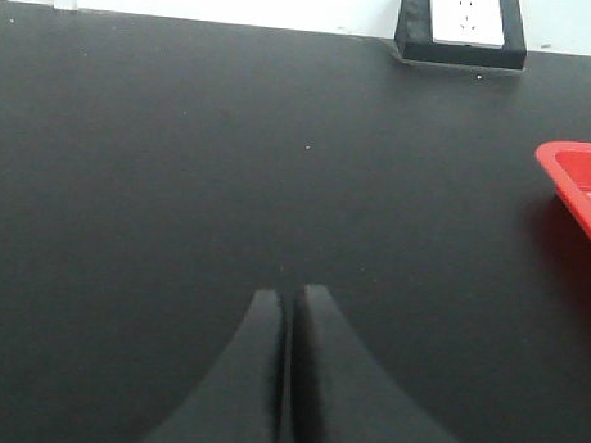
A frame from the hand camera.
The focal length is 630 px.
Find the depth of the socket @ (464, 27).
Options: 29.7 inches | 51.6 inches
29.7 inches
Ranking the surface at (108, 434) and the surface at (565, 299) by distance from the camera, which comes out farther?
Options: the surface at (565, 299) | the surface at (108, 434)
the surface at (565, 299)
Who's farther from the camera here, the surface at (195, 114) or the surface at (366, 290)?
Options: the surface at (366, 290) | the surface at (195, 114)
the surface at (195, 114)
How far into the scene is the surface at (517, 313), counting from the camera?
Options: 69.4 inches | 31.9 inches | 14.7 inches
14.7 inches
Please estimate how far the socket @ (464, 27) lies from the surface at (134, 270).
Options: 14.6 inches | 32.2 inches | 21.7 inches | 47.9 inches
21.7 inches
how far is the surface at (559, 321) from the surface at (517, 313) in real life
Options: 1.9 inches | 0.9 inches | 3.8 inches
0.9 inches
